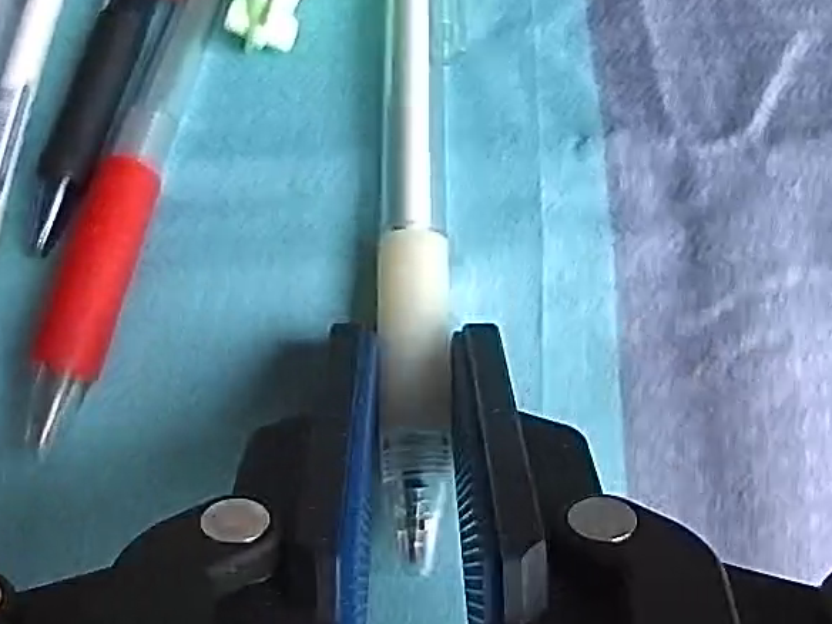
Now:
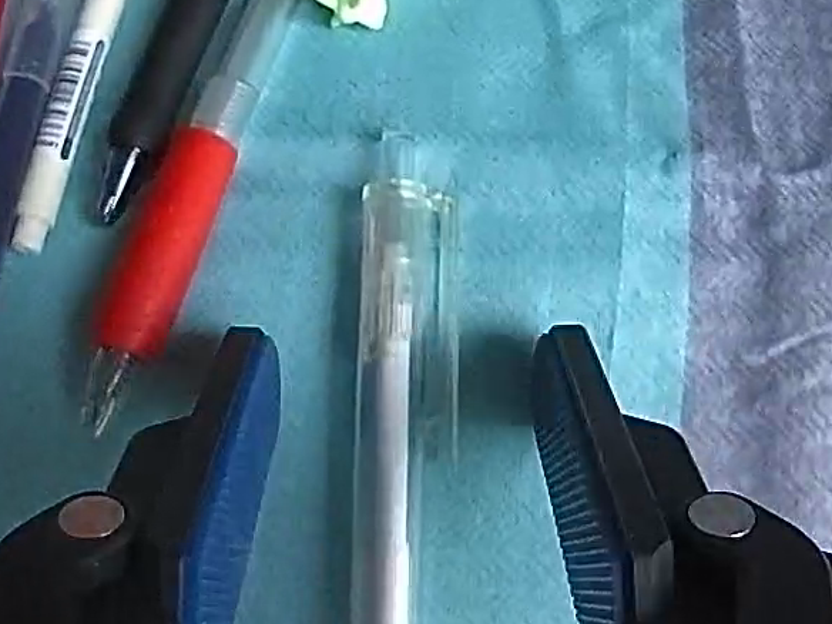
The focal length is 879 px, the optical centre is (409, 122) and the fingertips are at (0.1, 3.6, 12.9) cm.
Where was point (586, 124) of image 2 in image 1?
[496, 120]
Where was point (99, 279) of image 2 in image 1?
[36, 308]
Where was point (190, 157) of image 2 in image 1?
[115, 185]
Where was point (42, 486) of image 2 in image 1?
out of view
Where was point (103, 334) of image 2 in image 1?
[42, 359]
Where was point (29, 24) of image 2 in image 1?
out of view
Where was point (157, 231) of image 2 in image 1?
[88, 257]
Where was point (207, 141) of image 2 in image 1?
[131, 169]
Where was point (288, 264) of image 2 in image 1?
[215, 279]
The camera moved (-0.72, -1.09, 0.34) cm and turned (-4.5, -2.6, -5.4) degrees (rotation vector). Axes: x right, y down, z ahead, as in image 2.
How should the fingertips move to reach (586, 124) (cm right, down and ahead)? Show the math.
Match in image 1: (496, 120)
Lens distortion: small
Without the rotation = (496, 120) rotated by (4.5, 2.6, 5.4) degrees = (540, 61)
Disparity in y = 61 − 124 = -63 px
Pixels from centre = 61 − 122 = -61 px
Depth = (focal length × move down − pixels from centre × move ahead) / disparity = (879 × (-1.09) − (-61) × 0.34) / (-63) = (-958.11 − (-20.74)) / (-63) = -937.37 / (-63) = 14.9 cm
Right of the camera = (x − centre x) × depth / focal length = (586 − 409) × 14.9 / 879 = 3.0 cm
Down from the camera = (y − centre y) × depth / focal length = (124 − 122) × 14.9 / 879 = 0.0 cm
Offset = (right, down, depth) − fingertips = (3.0, 0.0, 14.9) − (0.1, 3.6, 12.9) = (2.9, -3.6, 2.0) cm
Between the fingers? no
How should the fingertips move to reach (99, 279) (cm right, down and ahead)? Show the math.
Match in image 1: (36, 308)
Lens distortion: large, but it has little effect on this depth
Without the rotation = (36, 308) rotated by (4.5, 2.6, 5.4) degrees = (74, 201)
Disparity in y = 201 − 279 = -78 px
Pixels from centre = 201 − 122 = 79 px
Depth = (focal length × move down − pixels from centre × move ahead) / disparity = (879 × (-1.09) − 79 × 0.34) / (-78) = (-958.11 − 26.86) / (-78) = -984.97 / (-78) = 12.6 cm
Right of the camera ≈ -4.7 cm
Down from the camera ≈ 2.4 cm
Offset = (right, down, depth) − fingertips = (-4.7, 2.4, 12.6) − (0.1, 3.6, 12.9) = (-4.8, -1.2, -0.3) cm
Between the fingers? maybe
